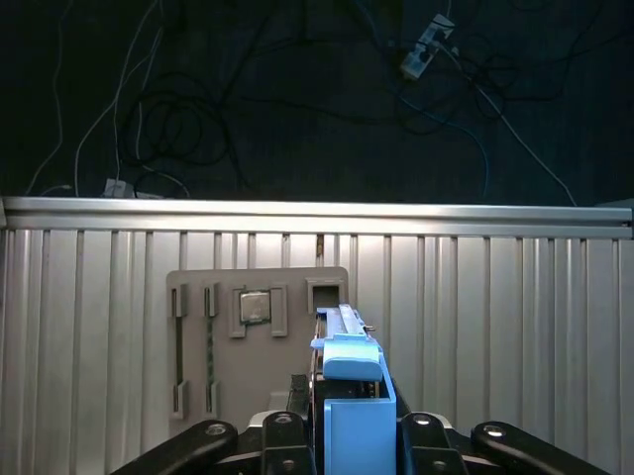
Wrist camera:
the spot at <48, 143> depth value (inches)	51.2
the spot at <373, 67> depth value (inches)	52.2
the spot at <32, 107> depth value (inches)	51.4
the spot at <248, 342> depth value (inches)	17.6
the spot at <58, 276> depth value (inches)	17.8
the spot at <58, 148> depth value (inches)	51.2
